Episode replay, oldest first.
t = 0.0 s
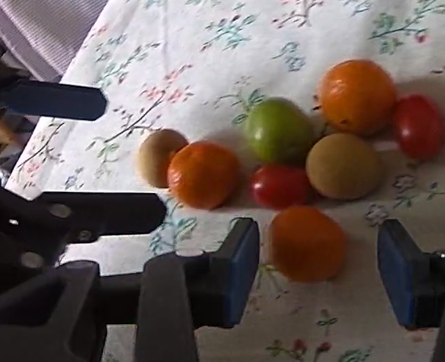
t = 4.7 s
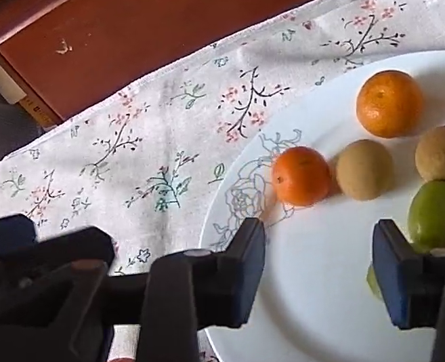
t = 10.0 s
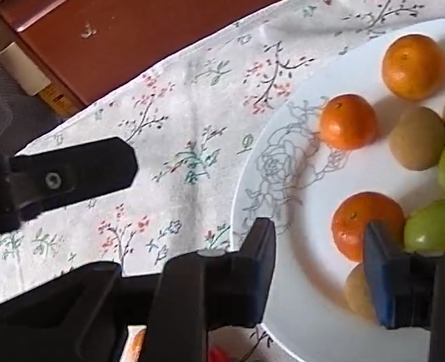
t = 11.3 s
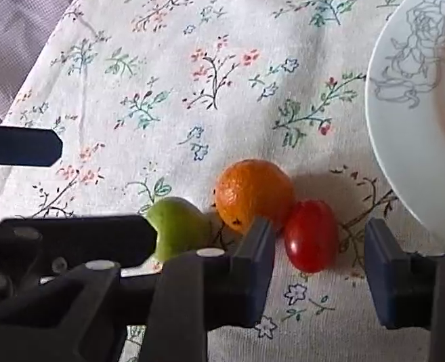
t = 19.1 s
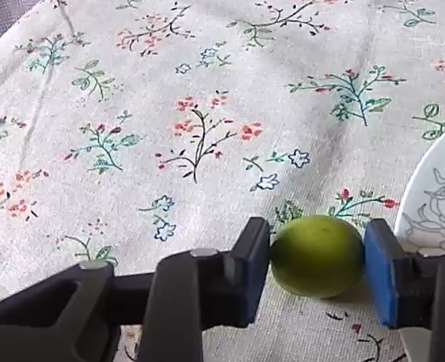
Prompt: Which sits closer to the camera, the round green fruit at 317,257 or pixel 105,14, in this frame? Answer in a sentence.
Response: Between the round green fruit at 317,257 and pixel 105,14, the one closer to the camera is the round green fruit at 317,257.

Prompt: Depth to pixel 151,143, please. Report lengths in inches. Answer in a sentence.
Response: Pixel 151,143 lies at roughly 9.7 in from the camera.

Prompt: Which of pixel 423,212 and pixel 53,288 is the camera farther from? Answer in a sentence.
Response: Between pixel 53,288 and pixel 423,212, the one that lies farther from the camera is pixel 423,212.

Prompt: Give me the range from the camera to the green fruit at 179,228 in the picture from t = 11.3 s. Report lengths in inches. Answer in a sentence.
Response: The distance from the camera to the green fruit at 179,228 in the picture from t = 11.3 s is 8.3 in.

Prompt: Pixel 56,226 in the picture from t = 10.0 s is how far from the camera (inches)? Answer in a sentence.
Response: The distance from the camera to pixel 56,226 in the picture from t = 10.0 s is 15.4 in.

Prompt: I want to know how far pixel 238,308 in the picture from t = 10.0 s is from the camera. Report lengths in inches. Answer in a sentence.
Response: From the lens, pixel 238,308 in the picture from t = 10.0 s is about 4.1 in away.

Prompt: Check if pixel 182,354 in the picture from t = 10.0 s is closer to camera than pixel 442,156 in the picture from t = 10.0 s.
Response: yep

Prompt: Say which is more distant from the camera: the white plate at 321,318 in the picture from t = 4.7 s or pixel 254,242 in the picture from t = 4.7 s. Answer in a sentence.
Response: Looking at the white plate at 321,318 in the picture from t = 4.7 s and pixel 254,242 in the picture from t = 4.7 s, the one further back is the white plate at 321,318 in the picture from t = 4.7 s.

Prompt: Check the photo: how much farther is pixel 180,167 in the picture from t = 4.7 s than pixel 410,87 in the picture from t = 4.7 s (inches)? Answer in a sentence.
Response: The distance from the camera to pixel 180,167 in the picture from t = 4.7 s exceeds that to pixel 410,87 in the picture from t = 4.7 s by 4.1 in.

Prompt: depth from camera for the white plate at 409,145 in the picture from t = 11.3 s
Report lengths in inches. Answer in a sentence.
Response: The image puts the white plate at 409,145 in the picture from t = 11.3 s at a depth of 7.4 in.

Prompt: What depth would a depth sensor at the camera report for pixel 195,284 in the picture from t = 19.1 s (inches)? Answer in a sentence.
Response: The depth of pixel 195,284 in the picture from t = 19.1 s is 3.6 in.

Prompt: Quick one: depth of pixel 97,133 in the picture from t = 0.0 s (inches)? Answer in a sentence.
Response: In camera coordinates, pixel 97,133 in the picture from t = 0.0 s has a depth of 12.6 in.

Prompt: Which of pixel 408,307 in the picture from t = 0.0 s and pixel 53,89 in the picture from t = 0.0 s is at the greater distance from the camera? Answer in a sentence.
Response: Between pixel 408,307 in the picture from t = 0.0 s and pixel 53,89 in the picture from t = 0.0 s, the greater distance from the camera belongs to pixel 53,89 in the picture from t = 0.0 s.

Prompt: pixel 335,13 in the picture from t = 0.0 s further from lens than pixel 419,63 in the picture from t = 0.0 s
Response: yep

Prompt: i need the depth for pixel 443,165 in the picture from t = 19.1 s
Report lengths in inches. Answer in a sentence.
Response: From where the picture was taken, pixel 443,165 in the picture from t = 19.1 s is about 7.3 in away.

